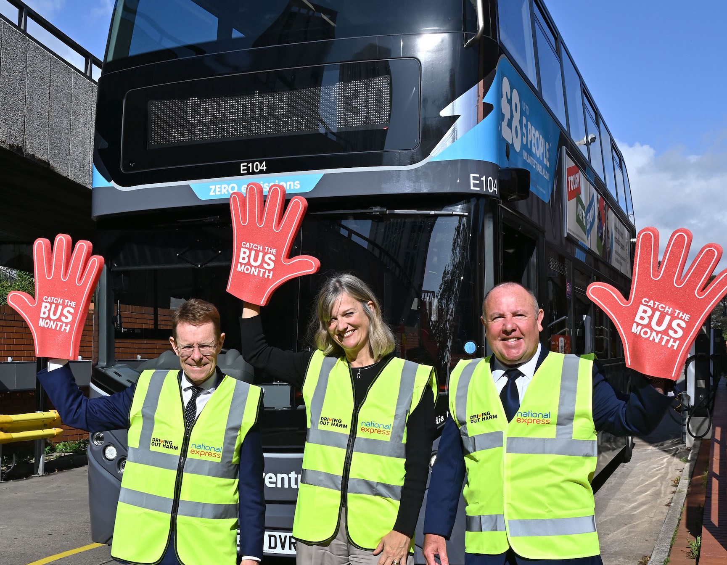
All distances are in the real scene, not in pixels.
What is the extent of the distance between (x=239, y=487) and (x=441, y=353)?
6.30ft

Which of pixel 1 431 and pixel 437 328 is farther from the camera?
pixel 1 431

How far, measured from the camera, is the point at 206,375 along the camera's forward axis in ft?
10.4

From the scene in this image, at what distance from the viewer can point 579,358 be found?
3078 mm

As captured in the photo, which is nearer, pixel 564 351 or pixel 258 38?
pixel 258 38

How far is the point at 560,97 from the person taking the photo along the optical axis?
7.58 metres

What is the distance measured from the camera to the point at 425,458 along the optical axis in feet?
10.5

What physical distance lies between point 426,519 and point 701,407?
1151 cm

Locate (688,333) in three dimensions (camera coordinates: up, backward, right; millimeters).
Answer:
(-181, -2885, 1140)

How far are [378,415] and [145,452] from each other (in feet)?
3.00

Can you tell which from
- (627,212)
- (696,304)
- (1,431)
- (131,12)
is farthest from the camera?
(627,212)

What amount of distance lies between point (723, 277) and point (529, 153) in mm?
3008

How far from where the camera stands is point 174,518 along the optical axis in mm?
3082

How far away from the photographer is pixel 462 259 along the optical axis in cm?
479

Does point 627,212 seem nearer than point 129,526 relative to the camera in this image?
No

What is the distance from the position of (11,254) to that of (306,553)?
47.2ft

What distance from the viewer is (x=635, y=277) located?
2.97 metres

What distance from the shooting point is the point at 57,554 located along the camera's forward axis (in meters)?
6.56

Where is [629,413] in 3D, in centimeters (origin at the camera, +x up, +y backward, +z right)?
(-45, -283, 92)

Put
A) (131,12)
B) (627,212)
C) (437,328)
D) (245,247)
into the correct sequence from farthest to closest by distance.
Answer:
(627,212)
(131,12)
(437,328)
(245,247)

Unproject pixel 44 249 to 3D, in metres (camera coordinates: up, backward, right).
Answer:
(0.15, -3.61, -1.40)

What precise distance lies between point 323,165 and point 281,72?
2.22ft

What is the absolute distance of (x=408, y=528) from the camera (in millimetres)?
3092
